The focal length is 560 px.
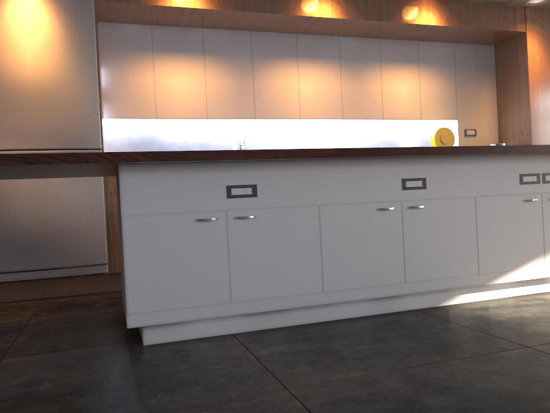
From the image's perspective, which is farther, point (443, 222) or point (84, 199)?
point (84, 199)

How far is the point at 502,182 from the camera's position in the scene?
3436mm

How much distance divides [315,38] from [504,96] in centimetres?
238

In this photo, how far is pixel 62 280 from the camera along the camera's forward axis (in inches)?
188

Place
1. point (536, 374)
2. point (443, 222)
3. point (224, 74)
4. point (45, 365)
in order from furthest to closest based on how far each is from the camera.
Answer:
point (224, 74) → point (443, 222) → point (45, 365) → point (536, 374)

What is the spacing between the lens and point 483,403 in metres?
1.78

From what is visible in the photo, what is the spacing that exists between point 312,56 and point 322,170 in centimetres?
314

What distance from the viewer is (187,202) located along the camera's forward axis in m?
2.89

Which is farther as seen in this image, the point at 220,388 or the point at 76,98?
the point at 76,98

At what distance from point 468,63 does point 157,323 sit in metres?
5.13

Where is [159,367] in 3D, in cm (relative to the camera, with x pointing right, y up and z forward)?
(-50, -70, 248)

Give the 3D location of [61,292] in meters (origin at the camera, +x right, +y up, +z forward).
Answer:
(-1.75, -0.71, 4.77)

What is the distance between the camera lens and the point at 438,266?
3.30 meters

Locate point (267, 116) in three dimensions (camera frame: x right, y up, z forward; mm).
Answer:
(-76, 926, 5774)

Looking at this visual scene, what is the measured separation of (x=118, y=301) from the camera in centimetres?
431

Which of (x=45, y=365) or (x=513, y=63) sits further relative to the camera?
(x=513, y=63)

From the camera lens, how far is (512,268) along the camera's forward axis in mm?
3453

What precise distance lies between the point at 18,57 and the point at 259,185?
271cm

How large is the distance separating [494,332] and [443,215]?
87 cm

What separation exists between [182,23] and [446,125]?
10.7 feet

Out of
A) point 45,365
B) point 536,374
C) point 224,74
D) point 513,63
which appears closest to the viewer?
point 536,374

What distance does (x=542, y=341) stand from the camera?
245cm

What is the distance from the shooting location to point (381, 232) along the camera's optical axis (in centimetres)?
320
